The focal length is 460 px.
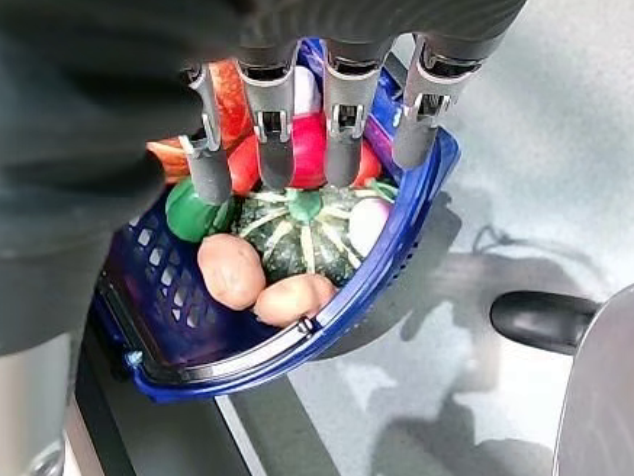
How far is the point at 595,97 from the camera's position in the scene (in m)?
0.663

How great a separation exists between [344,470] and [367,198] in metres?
0.444

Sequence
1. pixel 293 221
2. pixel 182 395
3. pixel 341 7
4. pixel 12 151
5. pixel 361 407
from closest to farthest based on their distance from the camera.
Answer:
pixel 12 151 < pixel 341 7 < pixel 182 395 < pixel 293 221 < pixel 361 407

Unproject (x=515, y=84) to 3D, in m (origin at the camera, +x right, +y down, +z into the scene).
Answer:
(0.282, -0.215, 0.702)

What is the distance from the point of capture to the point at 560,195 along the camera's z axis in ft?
2.143

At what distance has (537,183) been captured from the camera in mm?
666

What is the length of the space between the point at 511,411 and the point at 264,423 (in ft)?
1.231

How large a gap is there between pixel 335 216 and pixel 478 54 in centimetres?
43.7

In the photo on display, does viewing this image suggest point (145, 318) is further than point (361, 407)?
No

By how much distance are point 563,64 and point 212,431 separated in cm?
69.6

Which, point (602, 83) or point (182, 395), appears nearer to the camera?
point (182, 395)

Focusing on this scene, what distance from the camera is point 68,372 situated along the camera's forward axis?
0.065 meters

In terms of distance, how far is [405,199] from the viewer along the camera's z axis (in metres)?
0.344

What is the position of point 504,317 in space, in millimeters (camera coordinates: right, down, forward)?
(239, 102, 593)

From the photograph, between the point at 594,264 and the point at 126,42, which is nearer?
the point at 126,42

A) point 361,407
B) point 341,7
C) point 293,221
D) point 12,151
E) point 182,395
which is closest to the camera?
point 12,151

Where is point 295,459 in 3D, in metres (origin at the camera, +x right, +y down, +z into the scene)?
(-0.035, 0.360, 0.713)

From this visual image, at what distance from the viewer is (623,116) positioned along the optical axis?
2.127ft

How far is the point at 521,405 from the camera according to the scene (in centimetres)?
63.2

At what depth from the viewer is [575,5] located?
697 millimetres

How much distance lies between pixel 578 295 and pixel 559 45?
34.8 centimetres

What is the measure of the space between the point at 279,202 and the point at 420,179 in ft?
0.845

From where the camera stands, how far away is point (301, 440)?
71.8 cm
